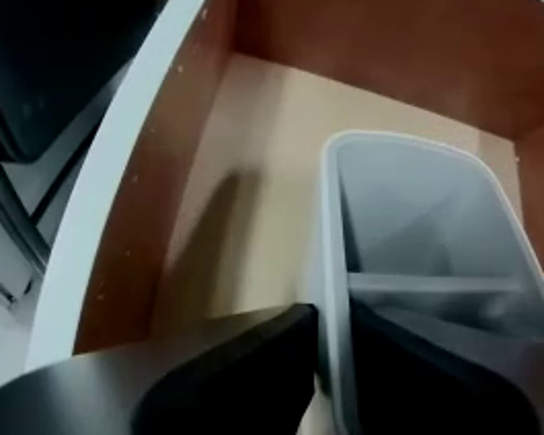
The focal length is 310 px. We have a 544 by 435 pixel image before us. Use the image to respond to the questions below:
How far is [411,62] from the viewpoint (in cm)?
17.7

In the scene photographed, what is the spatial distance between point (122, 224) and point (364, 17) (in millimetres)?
165

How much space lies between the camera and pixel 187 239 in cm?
18.2

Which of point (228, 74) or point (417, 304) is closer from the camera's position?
point (417, 304)

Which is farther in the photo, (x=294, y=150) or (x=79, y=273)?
(x=294, y=150)

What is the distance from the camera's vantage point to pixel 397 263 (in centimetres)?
16.4

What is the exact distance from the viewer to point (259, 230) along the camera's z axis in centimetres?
18.9

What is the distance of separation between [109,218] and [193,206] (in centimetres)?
10.2

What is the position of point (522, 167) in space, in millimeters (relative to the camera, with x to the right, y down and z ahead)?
(231, -37, 228)

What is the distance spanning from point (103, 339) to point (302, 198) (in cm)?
13.4

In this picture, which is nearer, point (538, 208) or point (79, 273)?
point (79, 273)

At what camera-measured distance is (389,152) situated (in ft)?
0.43

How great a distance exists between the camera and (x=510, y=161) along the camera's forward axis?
9.20 inches

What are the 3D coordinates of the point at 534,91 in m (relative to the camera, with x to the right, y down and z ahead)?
(0.197, -0.088, 0.168)

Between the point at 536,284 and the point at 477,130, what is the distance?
18.3 centimetres

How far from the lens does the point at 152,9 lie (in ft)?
1.62

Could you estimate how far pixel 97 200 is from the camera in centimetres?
8.2

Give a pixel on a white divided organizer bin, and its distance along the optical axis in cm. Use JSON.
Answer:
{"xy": [430, 226], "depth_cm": 14.9}
